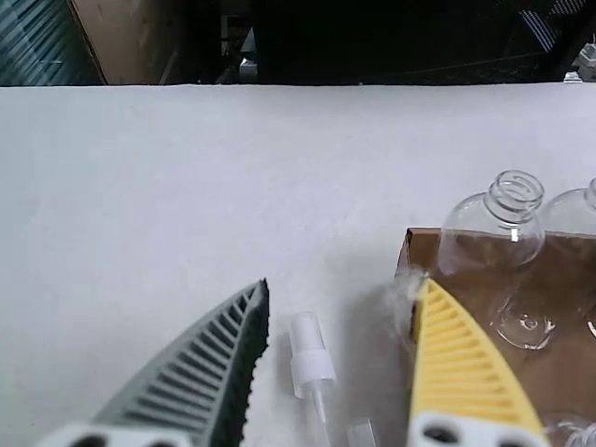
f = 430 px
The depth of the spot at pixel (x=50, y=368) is 8.7 in.
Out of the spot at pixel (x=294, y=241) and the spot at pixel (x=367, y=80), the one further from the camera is the spot at pixel (x=367, y=80).
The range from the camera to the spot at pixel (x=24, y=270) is 10.0 in.
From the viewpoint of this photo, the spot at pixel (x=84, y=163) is 12.0 in away.
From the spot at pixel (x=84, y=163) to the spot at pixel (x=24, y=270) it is 3.5 in.
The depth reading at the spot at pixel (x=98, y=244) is 10.5 in.
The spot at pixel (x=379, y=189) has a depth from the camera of 11.8 in.
